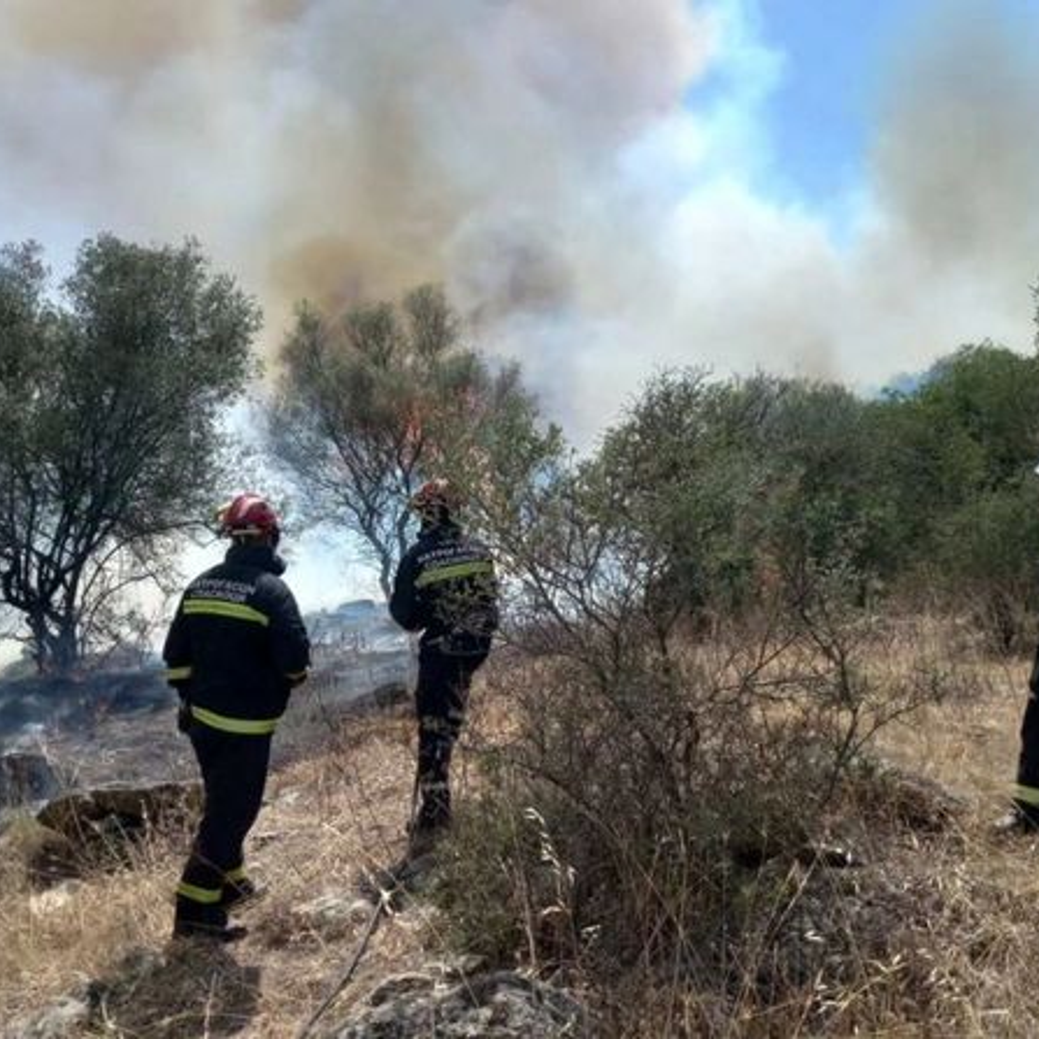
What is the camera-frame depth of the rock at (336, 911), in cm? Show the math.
Opposite edges: (289, 910), (370, 910)
Real size across the line of sight ≈ 29.0 cm
Size in pixels = 370 − 289 = 81 px
Focal length ≈ 1080 px
Distance = focal length × real size ÷ size in pixels = 1080 × 29.0 ÷ 81 = 386.7 cm
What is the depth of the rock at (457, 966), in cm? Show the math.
Opposite edges: (426, 972), (486, 962)
Real size across the line of sight ≈ 16.0 cm
Size in pixels = √((486 − 426)² + (972 − 962)²) = 61 px
Distance = focal length × real size ÷ size in pixels = 1080 × 16.0 ÷ 61 = 283.3 cm
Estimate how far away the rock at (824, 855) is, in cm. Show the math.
Opposite edges: (795, 854), (861, 861)
Real size across the line of sight ≈ 18.8 cm
Size in pixels = √((861 − 795)² + (861 − 854)²) = 66 px
Distance = focal length × real size ÷ size in pixels = 1080 × 18.8 ÷ 66 = 307.6 cm
